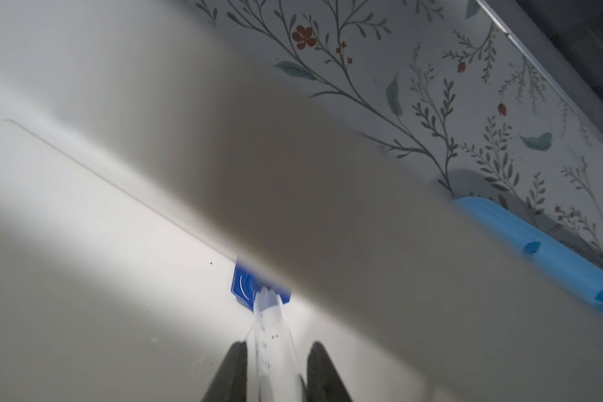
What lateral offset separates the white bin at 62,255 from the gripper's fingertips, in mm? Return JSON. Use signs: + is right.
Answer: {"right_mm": -131}
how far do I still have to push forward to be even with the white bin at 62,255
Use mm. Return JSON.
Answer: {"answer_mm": 81}
